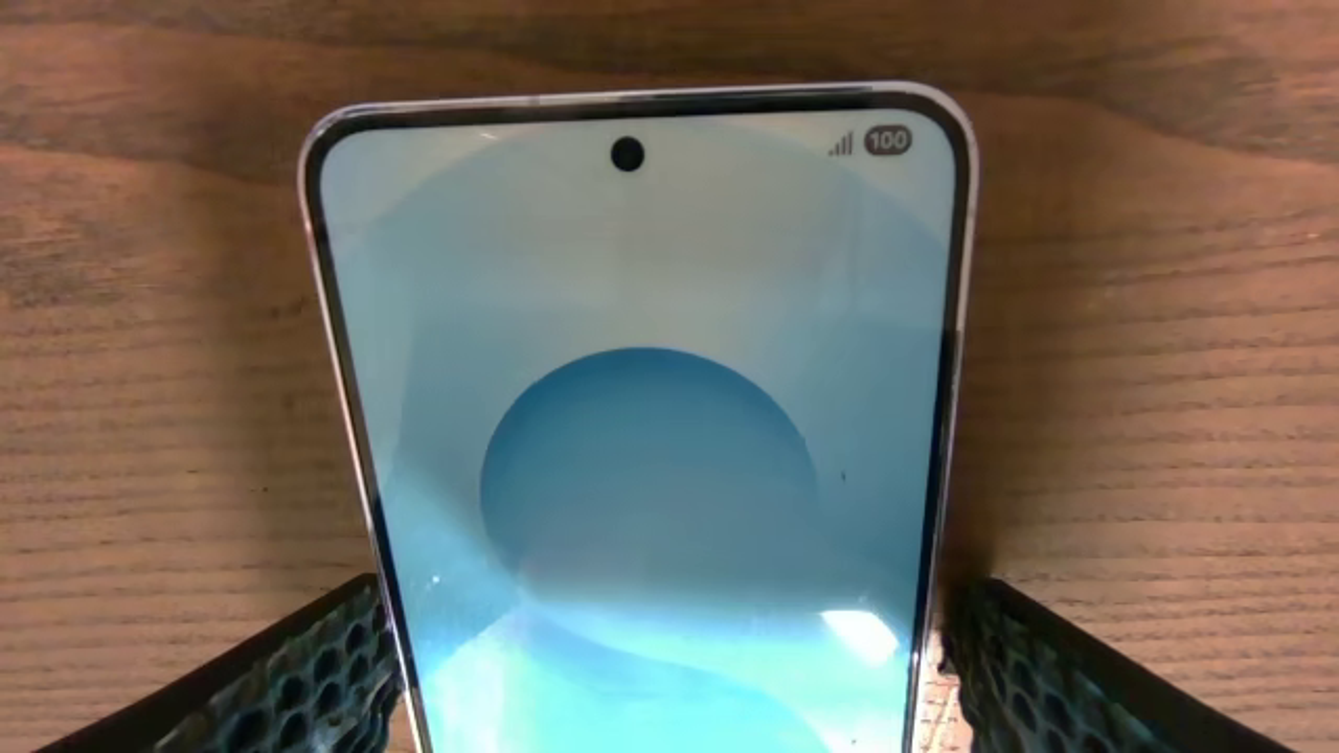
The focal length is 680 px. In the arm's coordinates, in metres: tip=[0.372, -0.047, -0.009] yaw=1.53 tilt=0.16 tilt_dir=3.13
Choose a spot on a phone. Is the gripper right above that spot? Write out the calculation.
Phone: at (643, 272)
Spot straight below the gripper: (668, 618)
Error right in the picture ≈ -0.003 m
Error up in the picture ≈ 0.049 m
Picture right, in the arm's axes = (cos(yaw), sin(yaw)) = (cos(1.53), sin(1.53)) = (0.041, 0.999)
Picture up, in the arm's axes = (-sin(yaw), cos(yaw)) = (-0.999, 0.041)
Move = error right * picture right + error up * picture up = -0.003 * (0.041, 0.999) + 0.049 * (-0.999, 0.041) = (-0.049, -0.001) m
Goal = tip + move = (0.372, -0.047) + (-0.049, -0.001) = (0.323, -0.048) m
Length of the move = sqrt((-0.049)^2 + (-0.001)^2) = 0.049 m
Lined up (within 0.02 m)? 0.049 >= 0.02, so no
